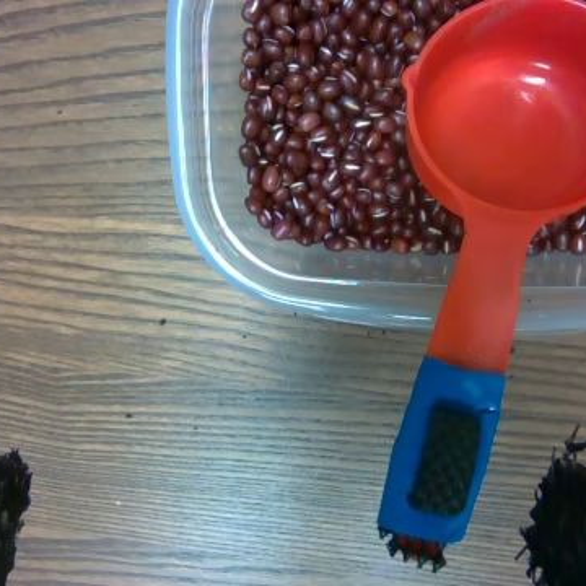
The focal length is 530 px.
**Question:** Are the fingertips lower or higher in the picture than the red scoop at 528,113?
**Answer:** Lower.

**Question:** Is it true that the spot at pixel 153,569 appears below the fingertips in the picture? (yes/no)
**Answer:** Yes.

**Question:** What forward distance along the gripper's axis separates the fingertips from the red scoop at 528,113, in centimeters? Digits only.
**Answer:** 9.4

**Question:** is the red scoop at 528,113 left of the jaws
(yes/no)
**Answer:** No.

